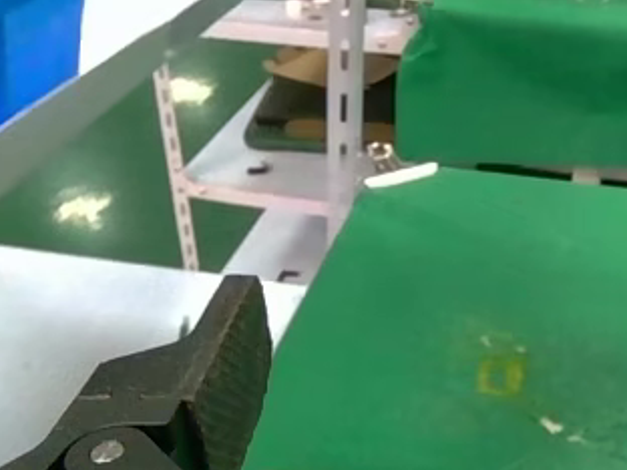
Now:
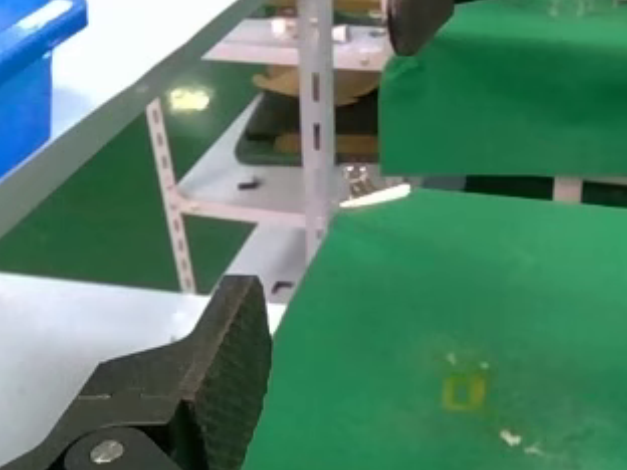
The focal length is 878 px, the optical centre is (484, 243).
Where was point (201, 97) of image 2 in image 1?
[203, 87]
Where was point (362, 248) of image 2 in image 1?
[388, 225]
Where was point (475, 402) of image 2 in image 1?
[513, 387]
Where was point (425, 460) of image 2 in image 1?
[462, 448]
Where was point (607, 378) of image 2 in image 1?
out of view
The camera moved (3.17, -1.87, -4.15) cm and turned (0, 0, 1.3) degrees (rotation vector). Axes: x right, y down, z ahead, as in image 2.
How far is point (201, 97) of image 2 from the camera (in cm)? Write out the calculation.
In image 1: (203, 87)
Lens distortion: small
Corrected for the turn = (203, 87) rotated by (0, 0, -1.3) degrees = (200, 93)
Parallax in y = 93 - 97 = -4 px, too small to triangulate
Depth by eye ≈ 308.6 cm
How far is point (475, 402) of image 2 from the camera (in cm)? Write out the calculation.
In image 1: (513, 387)
Lens distortion: small
Corrected for the turn = (513, 387) rotated by (0, 0, -1.3) degrees = (516, 386)
Parallax in x = 516 - 475 = 41 px
Pixels from centre = 516 - 484 = 32 px
Depth = (focal length * move right - pixels from centre * move ahead) / parallax = (878 * 3.17 - 32 * (-4.15)) / 41 = (2783.26 - (-132.8)) / 41 = 2916.06 / 41 = 71.1 cm
